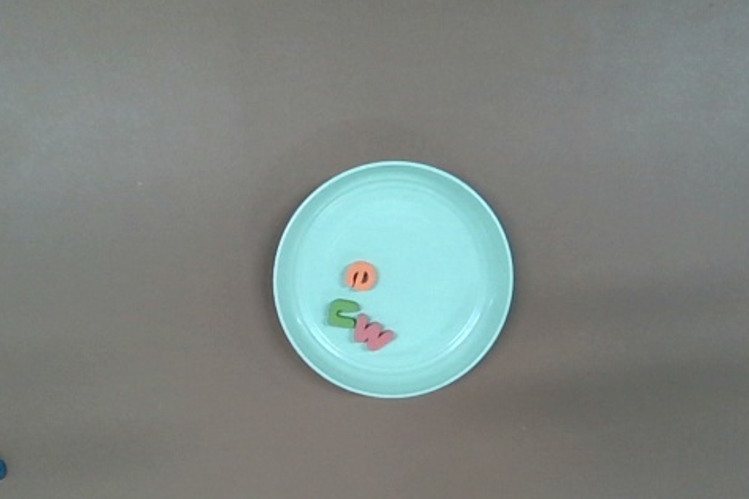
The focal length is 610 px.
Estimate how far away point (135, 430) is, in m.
0.57
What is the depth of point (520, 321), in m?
0.54
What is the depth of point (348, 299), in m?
0.53
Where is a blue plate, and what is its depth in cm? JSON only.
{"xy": [405, 217], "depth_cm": 51.4}
